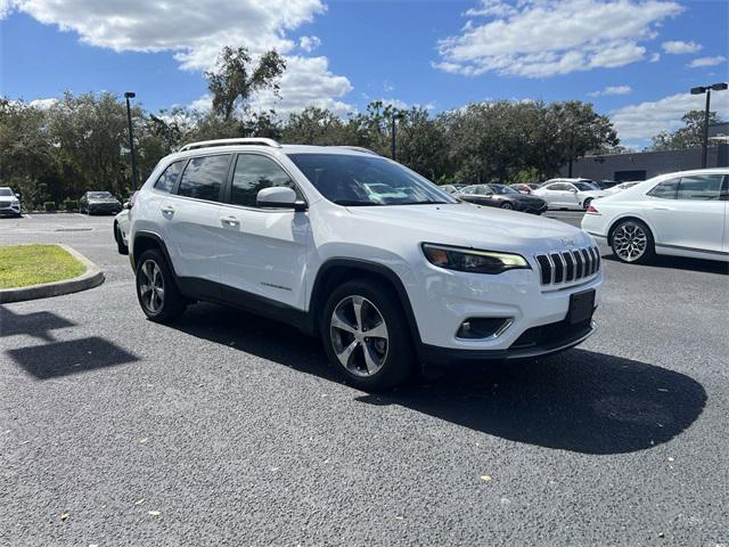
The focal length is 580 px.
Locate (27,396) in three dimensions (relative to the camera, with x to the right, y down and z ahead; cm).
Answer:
(-233, 85, 401)

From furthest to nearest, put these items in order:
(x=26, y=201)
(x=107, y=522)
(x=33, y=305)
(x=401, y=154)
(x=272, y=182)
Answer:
1. (x=401, y=154)
2. (x=26, y=201)
3. (x=33, y=305)
4. (x=272, y=182)
5. (x=107, y=522)

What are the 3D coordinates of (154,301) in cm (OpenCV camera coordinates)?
(-216, 29, 594)

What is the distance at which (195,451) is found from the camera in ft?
10.5

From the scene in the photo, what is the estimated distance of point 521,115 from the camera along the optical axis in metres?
48.1

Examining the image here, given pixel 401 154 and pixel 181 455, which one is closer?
pixel 181 455

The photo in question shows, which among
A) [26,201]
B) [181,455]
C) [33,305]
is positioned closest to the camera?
[181,455]

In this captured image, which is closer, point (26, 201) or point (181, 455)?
point (181, 455)

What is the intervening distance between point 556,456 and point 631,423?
71cm

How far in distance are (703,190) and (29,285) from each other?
9662 mm

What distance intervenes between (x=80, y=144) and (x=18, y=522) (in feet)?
146

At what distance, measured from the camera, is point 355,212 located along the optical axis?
409 centimetres

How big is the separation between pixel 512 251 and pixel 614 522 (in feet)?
5.16

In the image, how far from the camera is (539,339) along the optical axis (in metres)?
3.61

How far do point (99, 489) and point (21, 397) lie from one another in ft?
5.28

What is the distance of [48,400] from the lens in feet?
12.8

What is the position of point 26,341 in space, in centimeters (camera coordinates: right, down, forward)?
(-311, 62, 532)

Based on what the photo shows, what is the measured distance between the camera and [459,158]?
2057 inches

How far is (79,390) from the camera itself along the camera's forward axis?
4.08 m

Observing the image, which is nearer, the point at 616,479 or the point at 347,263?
the point at 616,479

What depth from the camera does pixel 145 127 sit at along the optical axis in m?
44.1

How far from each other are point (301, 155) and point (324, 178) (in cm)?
36

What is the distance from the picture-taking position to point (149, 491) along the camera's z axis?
2.79 meters
